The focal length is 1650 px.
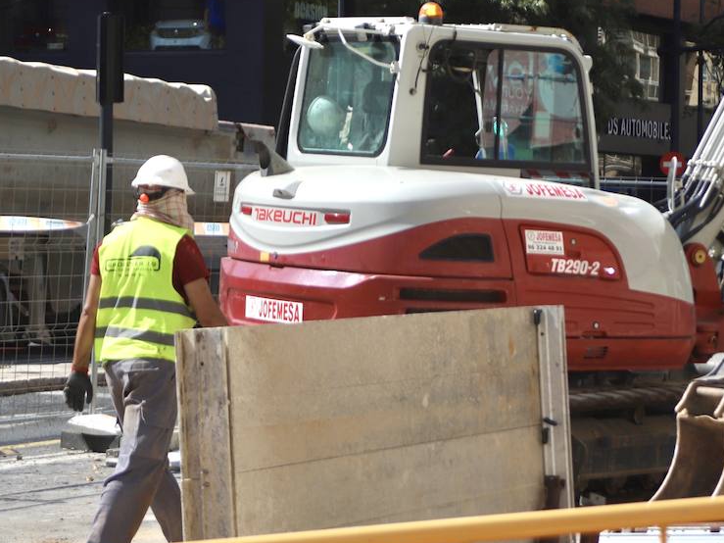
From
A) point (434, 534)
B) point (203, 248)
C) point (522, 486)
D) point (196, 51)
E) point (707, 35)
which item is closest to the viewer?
point (434, 534)

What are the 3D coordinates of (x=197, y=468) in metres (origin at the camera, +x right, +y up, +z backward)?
(-0.49, -0.59, -4.95)

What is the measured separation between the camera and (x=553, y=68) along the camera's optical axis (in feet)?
32.3

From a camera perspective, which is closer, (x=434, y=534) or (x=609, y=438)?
(x=434, y=534)

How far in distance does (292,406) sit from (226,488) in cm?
37

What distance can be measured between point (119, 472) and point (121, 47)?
6005 mm

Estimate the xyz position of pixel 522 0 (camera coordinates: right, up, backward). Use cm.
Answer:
(308, 519, -3138)

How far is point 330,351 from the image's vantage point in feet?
17.6

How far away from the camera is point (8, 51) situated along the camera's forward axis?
35.4 meters

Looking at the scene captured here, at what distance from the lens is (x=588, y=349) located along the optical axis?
945 cm

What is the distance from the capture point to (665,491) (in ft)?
27.8

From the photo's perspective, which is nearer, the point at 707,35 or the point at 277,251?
the point at 277,251

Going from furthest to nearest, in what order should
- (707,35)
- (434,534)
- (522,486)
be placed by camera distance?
1. (707,35)
2. (522,486)
3. (434,534)

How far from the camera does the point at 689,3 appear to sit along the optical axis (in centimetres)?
4556

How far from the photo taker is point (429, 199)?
894 centimetres

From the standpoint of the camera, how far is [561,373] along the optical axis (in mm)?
6300

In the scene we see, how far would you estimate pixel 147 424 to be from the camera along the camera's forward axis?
291 inches

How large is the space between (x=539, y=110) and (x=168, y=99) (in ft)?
40.8

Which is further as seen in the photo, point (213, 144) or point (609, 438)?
point (213, 144)

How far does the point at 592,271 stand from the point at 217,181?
8491 mm

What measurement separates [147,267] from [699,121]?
3848cm

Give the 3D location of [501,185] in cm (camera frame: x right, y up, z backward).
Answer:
(78, 48, -918)

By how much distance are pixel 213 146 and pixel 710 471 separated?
593 inches
